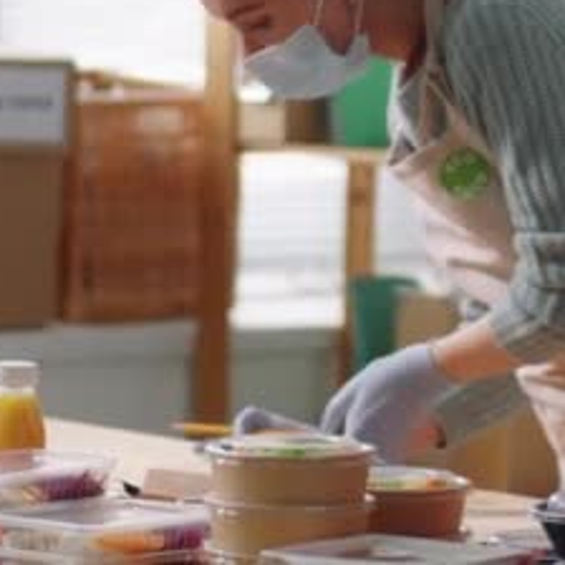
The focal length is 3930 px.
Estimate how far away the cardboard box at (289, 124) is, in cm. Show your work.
Opposite edges: (238, 126), (329, 121)
Real span ≈ 13.6 cm
Span in pixels = sqrt((329 - 238)^2 + (126 - 121)^2) = 91 px
Distance from the camera = focal length * real span / span in pixels = 3930 * 13.6 / 91 = 587.3 cm
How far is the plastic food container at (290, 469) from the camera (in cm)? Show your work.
Opposite edges: (207, 461), (374, 461)
Real span ≈ 12.6 cm
Span in pixels = 374 - 207 = 167 px
Distance from the camera = focal length * real span / span in pixels = 3930 * 12.6 / 167 = 296.5 cm
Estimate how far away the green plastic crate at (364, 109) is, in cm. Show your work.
Opposite edges: (371, 60), (371, 148)
Real span ≈ 13.0 cm
Span in pixels = 148 - 60 = 88 px
Distance from the camera = focal length * real span / span in pixels = 3930 * 13.0 / 88 = 580.6 cm
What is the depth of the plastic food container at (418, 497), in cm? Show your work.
Opposite edges: (367, 490), (470, 490)
Real span ≈ 8.2 cm
Span in pixels = 470 - 367 = 103 px
Distance from the camera = focal length * real span / span in pixels = 3930 * 8.2 / 103 = 312.9 cm
